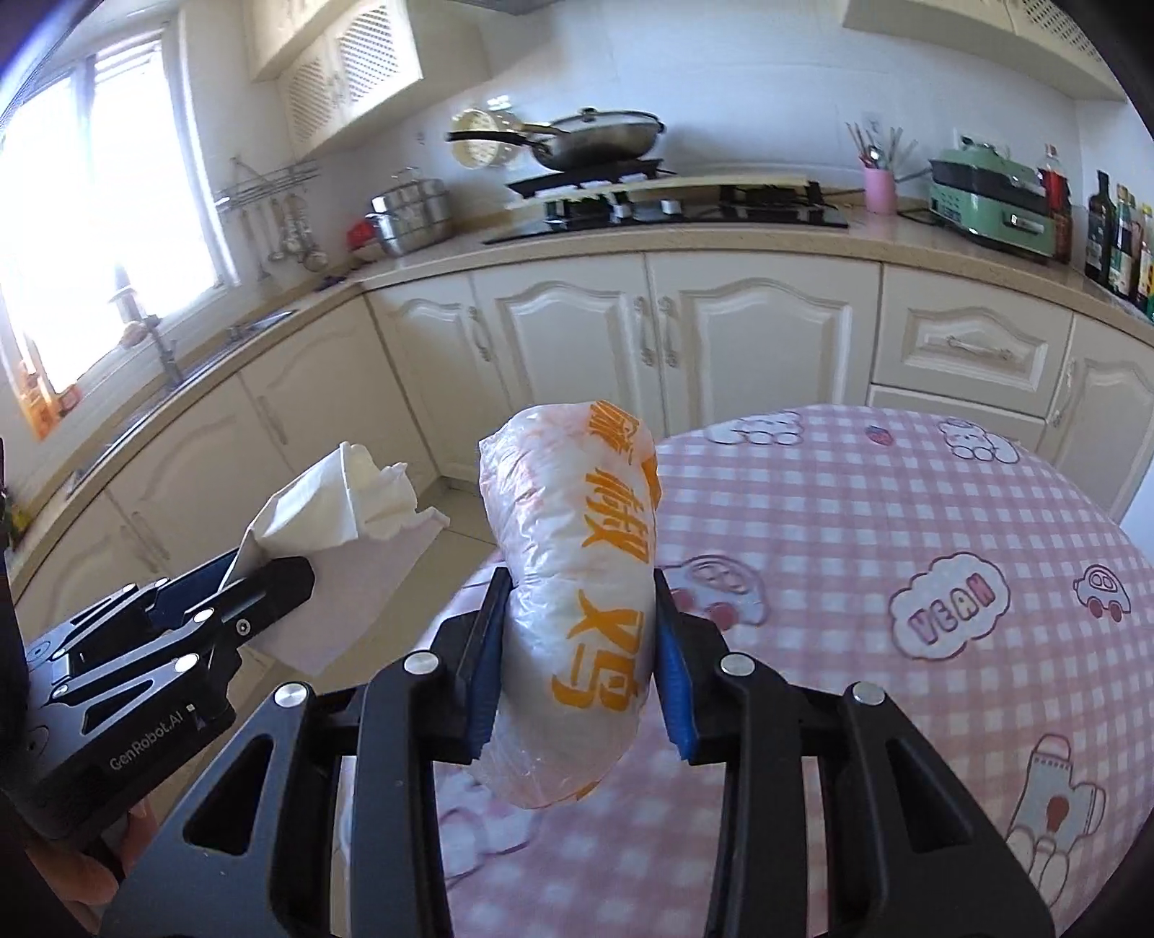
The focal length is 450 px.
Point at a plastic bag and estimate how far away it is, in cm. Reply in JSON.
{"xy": [577, 599], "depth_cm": 9.5}
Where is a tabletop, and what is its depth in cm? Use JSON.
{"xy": [901, 505], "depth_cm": 24.1}
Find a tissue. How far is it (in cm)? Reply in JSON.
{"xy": [346, 497], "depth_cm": 13.5}
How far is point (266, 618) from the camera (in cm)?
11.7
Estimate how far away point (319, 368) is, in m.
1.020
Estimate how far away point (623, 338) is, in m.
0.855
